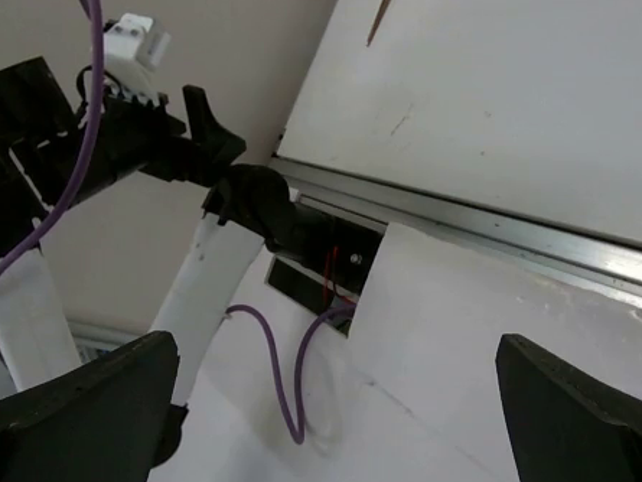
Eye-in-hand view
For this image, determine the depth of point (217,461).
0.736 m
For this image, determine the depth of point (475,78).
0.561 m
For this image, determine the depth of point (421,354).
0.499 m
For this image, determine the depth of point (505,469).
0.397 m
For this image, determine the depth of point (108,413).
0.109 m
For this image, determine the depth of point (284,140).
0.859 m
